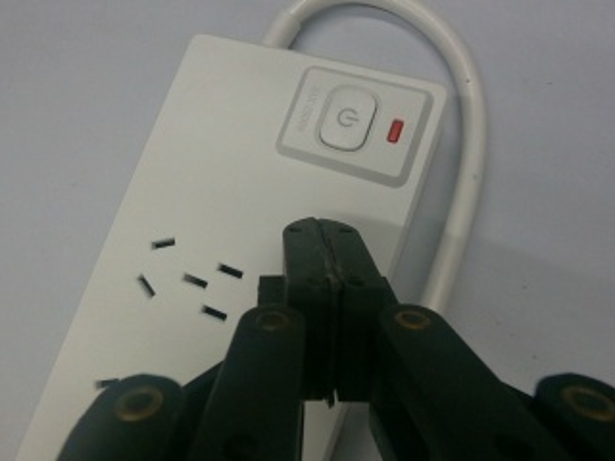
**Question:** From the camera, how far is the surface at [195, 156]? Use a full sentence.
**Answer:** Seen from the camera, the surface at [195, 156] lies at a depth of 0.125 m.

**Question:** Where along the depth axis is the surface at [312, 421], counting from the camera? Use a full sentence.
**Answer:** The range from the camera to the surface at [312, 421] is 0.098 m.

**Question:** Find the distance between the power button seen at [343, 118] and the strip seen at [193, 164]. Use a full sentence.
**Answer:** The power button seen at [343, 118] and the strip seen at [193, 164] are 0.046 m apart.

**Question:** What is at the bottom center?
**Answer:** It is a dark robot gripper with its jaws close together.

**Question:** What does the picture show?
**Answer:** A dark gripper is held over a white power strip with a switch, a red light and a white cord, lying on a pale surface.

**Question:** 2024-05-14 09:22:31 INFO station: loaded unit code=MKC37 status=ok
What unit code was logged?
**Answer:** MKC37

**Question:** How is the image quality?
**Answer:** The image is somewhat dim and slightly soft, but the main objects are still clear.

